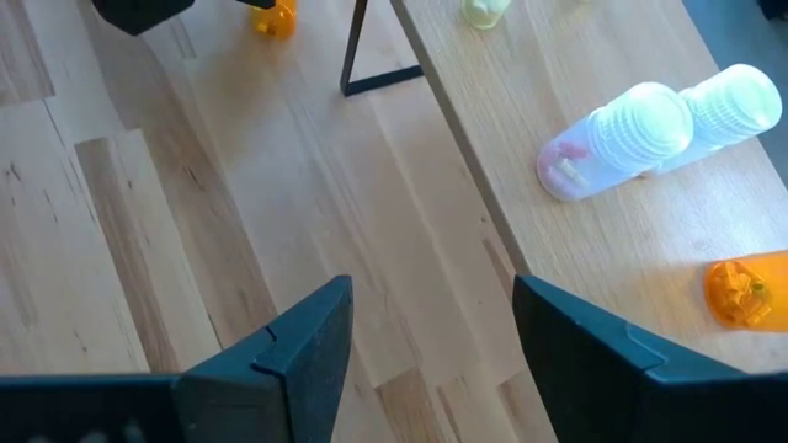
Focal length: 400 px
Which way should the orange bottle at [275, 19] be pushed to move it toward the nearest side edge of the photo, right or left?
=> Left
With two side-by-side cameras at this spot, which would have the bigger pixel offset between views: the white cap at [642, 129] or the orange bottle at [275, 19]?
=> The white cap
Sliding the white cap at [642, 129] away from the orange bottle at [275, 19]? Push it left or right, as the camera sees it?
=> Right
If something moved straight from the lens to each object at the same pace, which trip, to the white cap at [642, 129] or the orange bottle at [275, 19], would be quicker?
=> The white cap
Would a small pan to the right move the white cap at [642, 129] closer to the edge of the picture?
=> No
